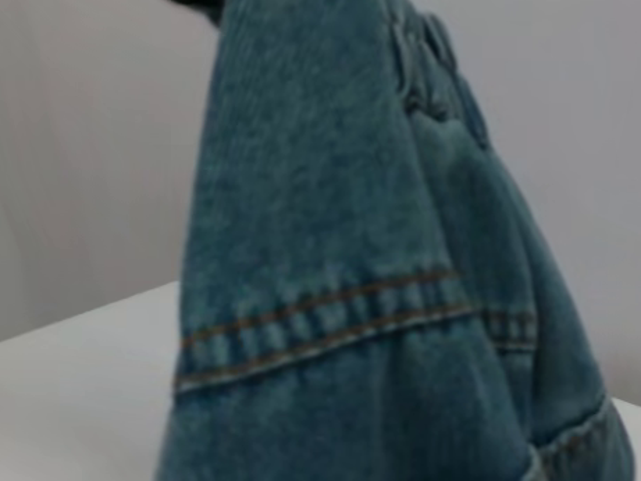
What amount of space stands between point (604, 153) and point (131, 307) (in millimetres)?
415

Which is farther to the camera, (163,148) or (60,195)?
(60,195)

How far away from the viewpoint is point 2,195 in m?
1.241

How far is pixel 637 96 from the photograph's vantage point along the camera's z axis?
1.277ft

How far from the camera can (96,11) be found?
80.8 centimetres

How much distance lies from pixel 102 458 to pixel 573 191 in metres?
0.286

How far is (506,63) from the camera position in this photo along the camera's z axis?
1.456 feet

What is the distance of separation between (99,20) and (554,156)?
524 millimetres

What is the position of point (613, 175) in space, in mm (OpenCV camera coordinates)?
(144, -32, 412)

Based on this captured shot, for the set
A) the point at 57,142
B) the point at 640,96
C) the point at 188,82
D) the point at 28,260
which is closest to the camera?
the point at 640,96

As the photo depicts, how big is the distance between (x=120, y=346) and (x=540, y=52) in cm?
35.6

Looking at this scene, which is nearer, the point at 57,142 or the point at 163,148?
the point at 163,148

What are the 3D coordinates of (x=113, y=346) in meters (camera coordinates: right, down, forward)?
(-0.148, 0.076, 0.609)

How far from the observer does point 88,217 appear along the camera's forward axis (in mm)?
995

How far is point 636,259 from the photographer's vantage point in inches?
16.44

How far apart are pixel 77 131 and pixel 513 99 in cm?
61.4

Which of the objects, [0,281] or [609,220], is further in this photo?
[0,281]

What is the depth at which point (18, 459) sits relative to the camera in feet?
1.540

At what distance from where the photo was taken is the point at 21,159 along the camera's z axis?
3.662 feet

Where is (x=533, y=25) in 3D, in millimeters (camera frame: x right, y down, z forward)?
(107, -108, 423)

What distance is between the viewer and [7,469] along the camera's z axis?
0.461m

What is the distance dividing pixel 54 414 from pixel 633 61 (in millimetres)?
380

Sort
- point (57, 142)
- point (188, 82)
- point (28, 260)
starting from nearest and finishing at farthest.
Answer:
point (188, 82) → point (57, 142) → point (28, 260)
